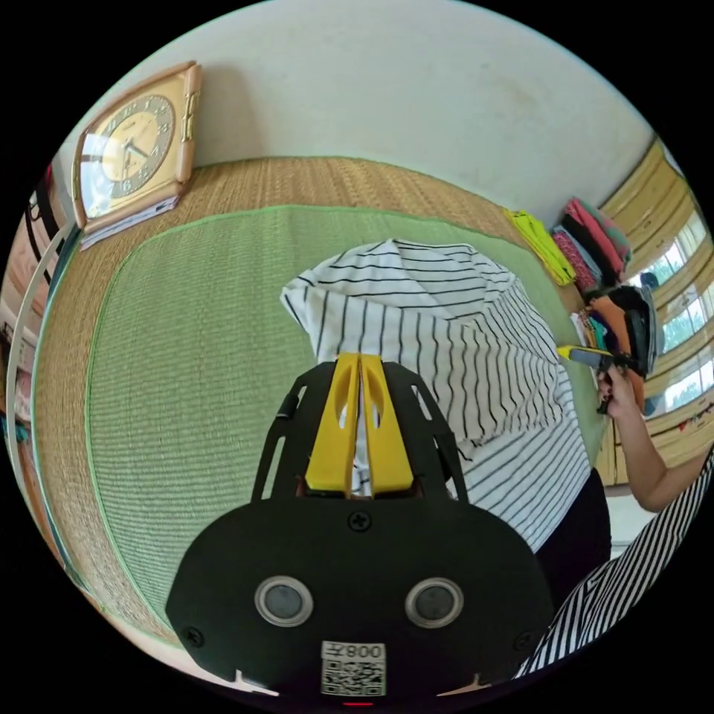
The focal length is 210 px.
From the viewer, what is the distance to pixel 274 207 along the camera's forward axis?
0.241 m

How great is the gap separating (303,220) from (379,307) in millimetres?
172

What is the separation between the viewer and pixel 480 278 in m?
0.294

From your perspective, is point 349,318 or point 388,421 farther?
point 349,318

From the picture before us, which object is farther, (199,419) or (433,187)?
(433,187)

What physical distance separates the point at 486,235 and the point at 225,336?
21.57 inches

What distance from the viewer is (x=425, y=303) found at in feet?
0.802

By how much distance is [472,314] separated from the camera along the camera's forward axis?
0.267 m

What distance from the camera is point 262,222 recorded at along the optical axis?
0.229 metres

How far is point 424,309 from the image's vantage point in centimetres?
24.1

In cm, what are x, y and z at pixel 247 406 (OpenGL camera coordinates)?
(-10.0, -3.8, -16.5)

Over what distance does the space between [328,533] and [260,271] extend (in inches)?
9.63

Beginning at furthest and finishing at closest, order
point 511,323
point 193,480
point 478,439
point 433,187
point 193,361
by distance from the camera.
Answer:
point 433,187 → point 511,323 → point 478,439 → point 193,361 → point 193,480

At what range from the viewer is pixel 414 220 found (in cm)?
31.0

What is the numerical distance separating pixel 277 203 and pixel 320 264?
0.157m

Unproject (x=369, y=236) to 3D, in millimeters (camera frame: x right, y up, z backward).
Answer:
(11, 179, -265)

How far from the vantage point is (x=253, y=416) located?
0.537 feet

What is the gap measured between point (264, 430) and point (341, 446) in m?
0.122

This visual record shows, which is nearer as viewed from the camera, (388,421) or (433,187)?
(388,421)

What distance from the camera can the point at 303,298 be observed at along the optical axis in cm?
20.0

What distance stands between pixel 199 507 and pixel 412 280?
336mm

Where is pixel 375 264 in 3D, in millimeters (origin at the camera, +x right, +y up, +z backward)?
(18, 123, -242)

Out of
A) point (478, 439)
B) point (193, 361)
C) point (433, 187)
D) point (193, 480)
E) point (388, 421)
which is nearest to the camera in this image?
point (388, 421)
